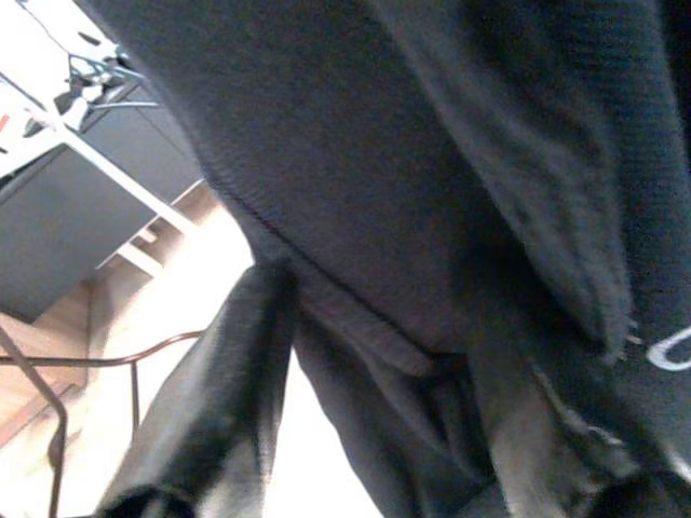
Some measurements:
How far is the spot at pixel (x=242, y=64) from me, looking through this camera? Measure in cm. I'd estimate 7.5 centimetres.
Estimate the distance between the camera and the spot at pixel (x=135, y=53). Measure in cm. Its depth is about 7.7 centimetres.
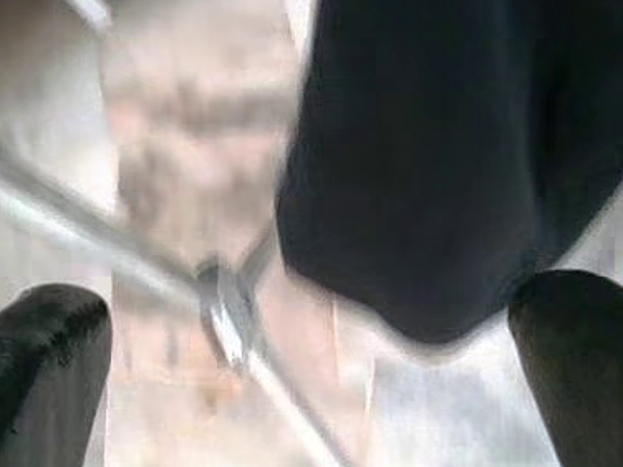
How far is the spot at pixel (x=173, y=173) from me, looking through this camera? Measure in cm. I'd estimate 86.3 centimetres.
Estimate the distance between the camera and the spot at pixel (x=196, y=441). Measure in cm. Its depth is about 72.5 centimetres.
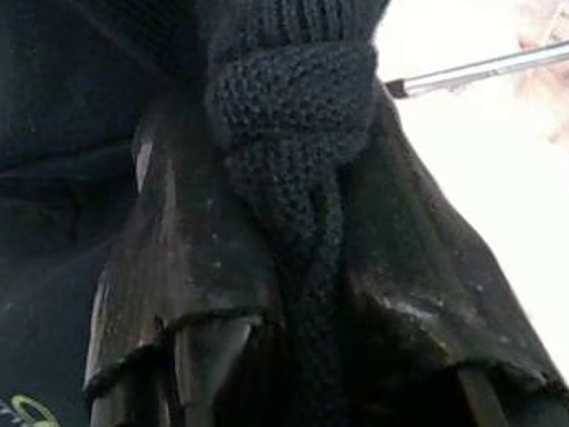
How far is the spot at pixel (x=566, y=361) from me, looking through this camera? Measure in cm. I'd estimate 96.5 centimetres.
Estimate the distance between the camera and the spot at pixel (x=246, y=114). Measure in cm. Its depth is about 5.7 centimetres.
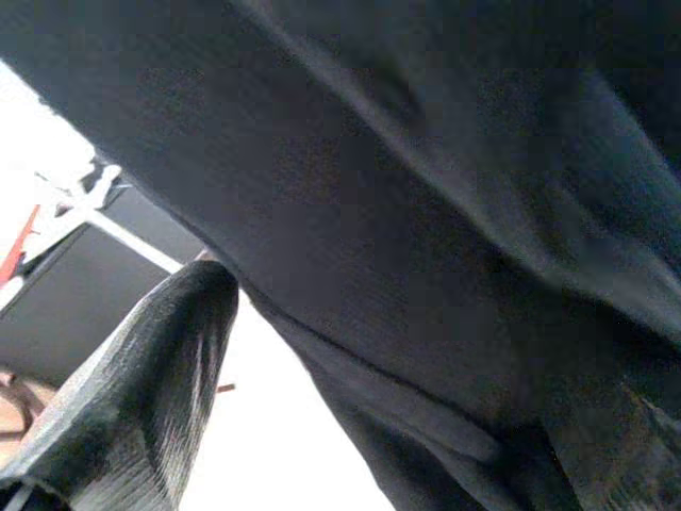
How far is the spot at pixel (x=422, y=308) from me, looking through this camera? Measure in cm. I'd estimate 9.2 centimetres.
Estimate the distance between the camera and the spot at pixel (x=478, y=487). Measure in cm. Its depth is about 9.9 centimetres.
